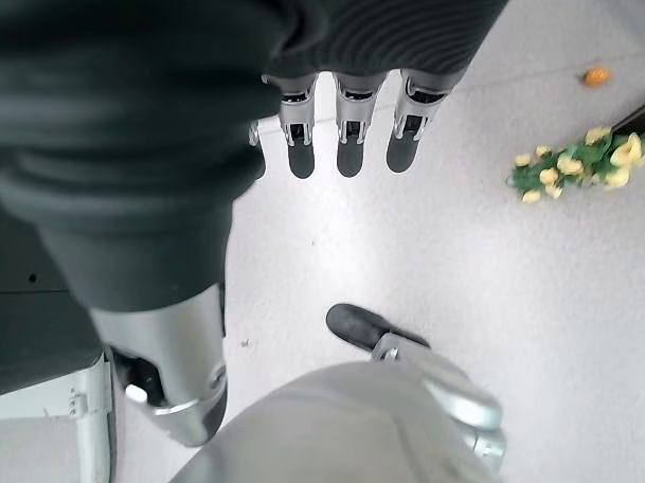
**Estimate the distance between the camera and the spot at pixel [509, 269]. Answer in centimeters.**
About 56 centimeters.

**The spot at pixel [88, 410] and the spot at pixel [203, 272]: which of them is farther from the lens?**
The spot at pixel [88, 410].

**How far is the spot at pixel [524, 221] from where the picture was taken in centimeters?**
About 57 centimeters.

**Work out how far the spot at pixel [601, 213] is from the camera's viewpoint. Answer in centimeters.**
About 55 centimeters.

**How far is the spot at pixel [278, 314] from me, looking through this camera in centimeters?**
About 61 centimeters.

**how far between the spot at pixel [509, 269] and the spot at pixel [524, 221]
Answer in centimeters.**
About 8 centimeters.

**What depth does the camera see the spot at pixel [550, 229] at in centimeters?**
About 56 centimeters.

